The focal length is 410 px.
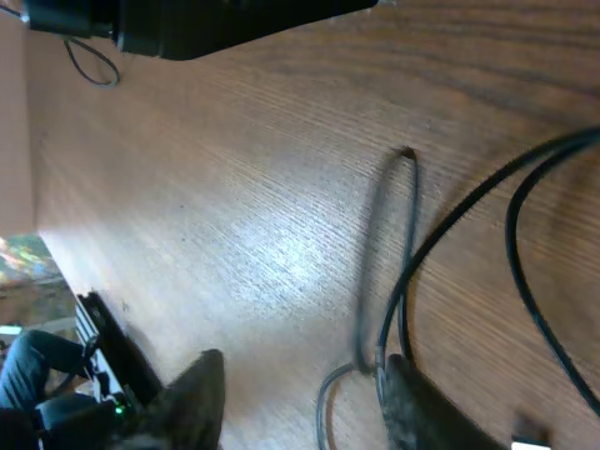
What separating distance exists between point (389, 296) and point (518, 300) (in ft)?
0.179

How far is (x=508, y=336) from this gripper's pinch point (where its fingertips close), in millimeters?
87

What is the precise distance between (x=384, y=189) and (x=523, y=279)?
0.214 ft

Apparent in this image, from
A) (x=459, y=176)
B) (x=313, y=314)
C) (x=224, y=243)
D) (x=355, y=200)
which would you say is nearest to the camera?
(x=459, y=176)

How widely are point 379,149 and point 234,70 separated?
0.394ft

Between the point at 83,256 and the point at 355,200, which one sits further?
the point at 83,256

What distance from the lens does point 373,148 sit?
0.177 metres

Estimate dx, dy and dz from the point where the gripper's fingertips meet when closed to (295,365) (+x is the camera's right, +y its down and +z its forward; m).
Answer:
(-0.004, 0.047, 0.141)

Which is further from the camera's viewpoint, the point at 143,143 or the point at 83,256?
the point at 83,256

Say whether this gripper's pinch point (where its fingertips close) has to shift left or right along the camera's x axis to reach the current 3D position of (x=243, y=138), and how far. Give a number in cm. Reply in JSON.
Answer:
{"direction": "left", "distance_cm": 3.6}

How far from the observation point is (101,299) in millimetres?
515

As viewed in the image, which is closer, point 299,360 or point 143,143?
point 299,360

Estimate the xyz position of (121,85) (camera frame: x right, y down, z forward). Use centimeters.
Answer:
(-16.8, -13.2, 38.3)

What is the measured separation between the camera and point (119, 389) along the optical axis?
407mm

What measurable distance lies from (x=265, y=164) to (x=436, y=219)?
11.1cm

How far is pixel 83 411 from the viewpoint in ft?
1.197

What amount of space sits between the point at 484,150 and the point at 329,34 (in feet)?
0.307

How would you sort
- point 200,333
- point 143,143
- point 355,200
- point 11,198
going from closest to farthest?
point 355,200 → point 200,333 → point 143,143 → point 11,198

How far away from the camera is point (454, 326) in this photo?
0.517 feet

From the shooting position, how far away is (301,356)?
0.231 m

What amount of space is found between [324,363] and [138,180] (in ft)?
0.852

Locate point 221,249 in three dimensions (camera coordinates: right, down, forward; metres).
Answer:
(-0.054, 0.017, 0.282)

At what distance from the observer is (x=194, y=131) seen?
0.292 metres

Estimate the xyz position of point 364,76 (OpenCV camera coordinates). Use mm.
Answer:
(28, -64, 175)

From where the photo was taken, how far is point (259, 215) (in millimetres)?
245

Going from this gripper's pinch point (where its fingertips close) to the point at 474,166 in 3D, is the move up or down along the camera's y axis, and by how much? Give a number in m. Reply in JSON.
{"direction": "up", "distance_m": 0.055}

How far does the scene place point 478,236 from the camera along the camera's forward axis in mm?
147
